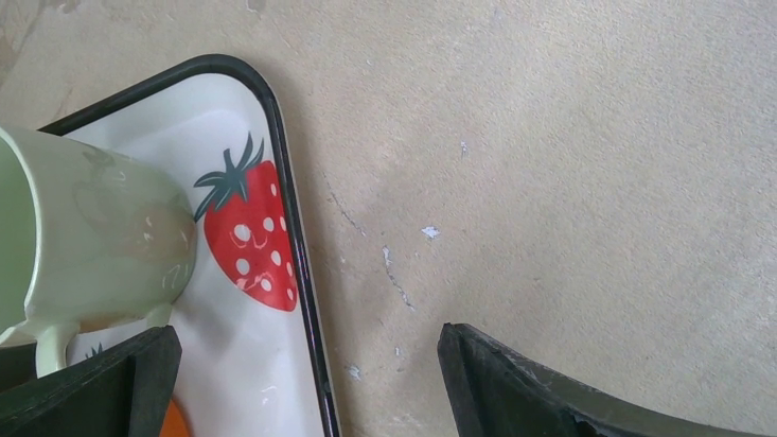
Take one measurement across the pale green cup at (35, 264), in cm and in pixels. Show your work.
Physical span ≈ 8.1 cm
Endpoints: (12, 344), (73, 141)
Span in the image = √((73 − 12)² + (344 − 141)²) = 212 px
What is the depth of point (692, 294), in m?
0.158
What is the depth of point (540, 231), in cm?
17.6
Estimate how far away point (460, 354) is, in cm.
13.5
